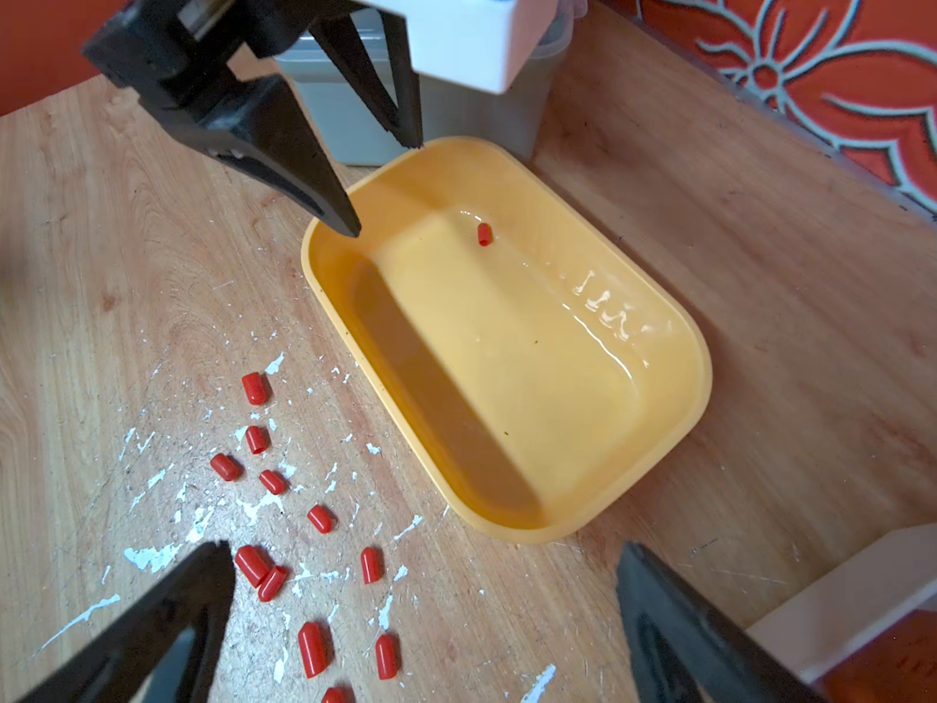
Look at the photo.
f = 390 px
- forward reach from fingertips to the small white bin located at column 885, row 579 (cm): 5.3
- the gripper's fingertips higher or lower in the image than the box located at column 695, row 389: lower
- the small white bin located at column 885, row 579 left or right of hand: right
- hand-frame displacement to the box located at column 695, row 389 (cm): right 13.8; down 2.5; forward 11.5
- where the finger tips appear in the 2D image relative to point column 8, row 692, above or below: above
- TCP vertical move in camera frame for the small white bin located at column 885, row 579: down
